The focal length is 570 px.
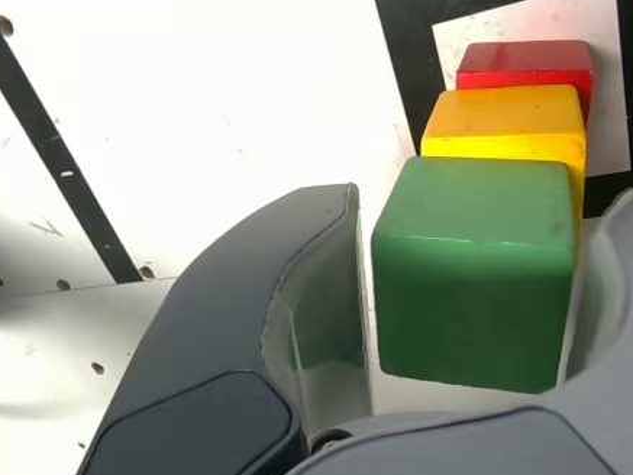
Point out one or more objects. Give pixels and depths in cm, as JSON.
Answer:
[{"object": "green cube", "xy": [475, 274], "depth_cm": 10.9}]

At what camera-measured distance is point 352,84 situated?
0.735 ft

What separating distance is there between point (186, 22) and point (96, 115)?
70 millimetres

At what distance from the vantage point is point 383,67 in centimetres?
21.6

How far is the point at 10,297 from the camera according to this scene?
0.366m

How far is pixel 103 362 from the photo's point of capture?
37.3cm

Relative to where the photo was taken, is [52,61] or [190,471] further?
[52,61]

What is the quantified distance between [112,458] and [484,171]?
10.0 centimetres

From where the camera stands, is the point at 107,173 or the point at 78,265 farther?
the point at 78,265

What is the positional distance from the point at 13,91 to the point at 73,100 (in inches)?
1.30

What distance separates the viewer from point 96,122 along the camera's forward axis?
0.274m

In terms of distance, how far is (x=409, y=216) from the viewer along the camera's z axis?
0.388 ft

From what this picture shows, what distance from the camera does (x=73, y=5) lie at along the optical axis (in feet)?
0.805

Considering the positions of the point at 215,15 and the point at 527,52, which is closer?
the point at 527,52

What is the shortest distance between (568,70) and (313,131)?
0.353 feet

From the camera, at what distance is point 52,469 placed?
1.557 ft

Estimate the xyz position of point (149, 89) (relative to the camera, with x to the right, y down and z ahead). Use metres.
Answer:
(-0.073, -0.066, 0.255)

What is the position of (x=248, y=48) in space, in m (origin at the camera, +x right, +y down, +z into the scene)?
(-0.027, -0.076, 0.230)
